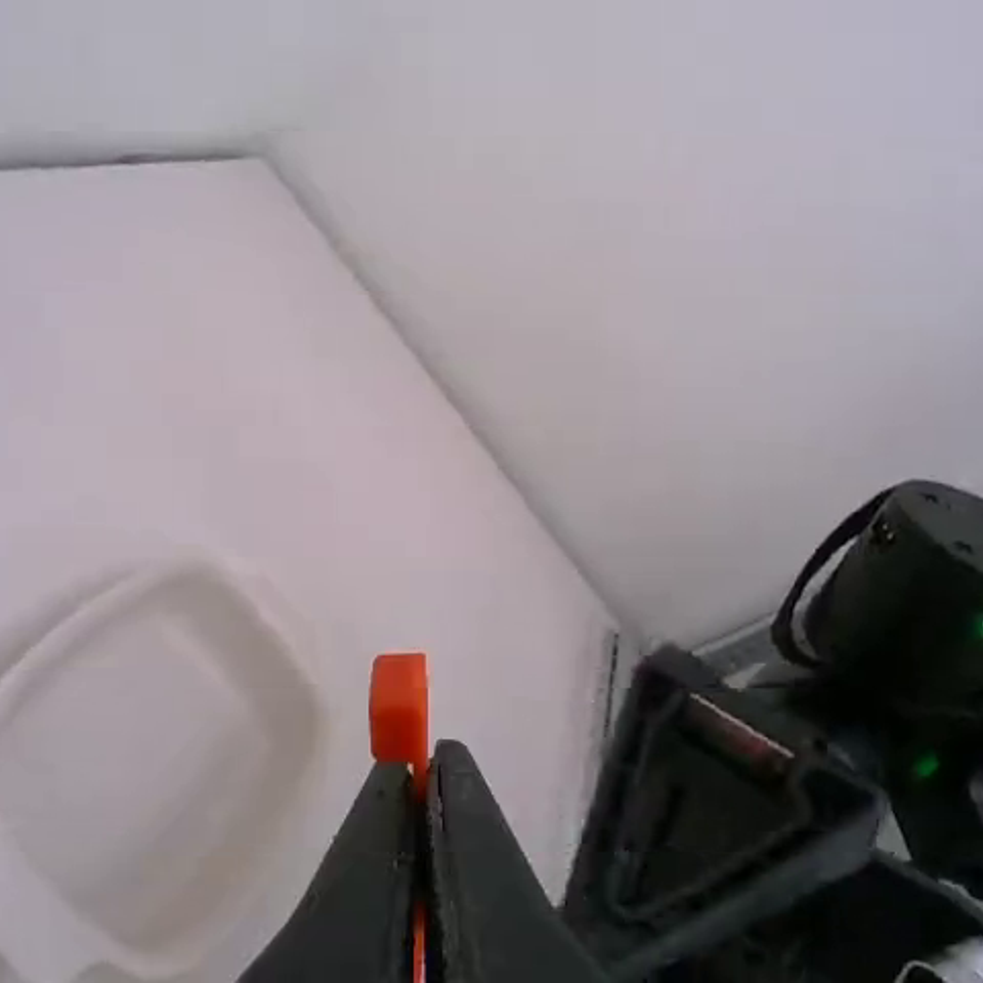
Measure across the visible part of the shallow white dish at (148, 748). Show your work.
Real size ≈ 15.0 cm
Edge pixels: (10, 671), (267, 882)
Size in pixels = √((267 − 10)² + (882 − 671)²) = 333 px
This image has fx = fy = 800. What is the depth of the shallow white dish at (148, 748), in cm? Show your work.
Distance from the camera = focal length × real size ÷ size in pixels = 800 × 15.0 ÷ 333 = 36.0 cm
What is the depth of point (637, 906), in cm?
17.9
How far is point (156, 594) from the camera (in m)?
0.431
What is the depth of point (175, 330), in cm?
59.4
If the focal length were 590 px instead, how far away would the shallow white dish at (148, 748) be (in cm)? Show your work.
Distance from the camera = focal length × real size ÷ size in pixels = 590 × 15.0 ÷ 333 = 26.6 cm
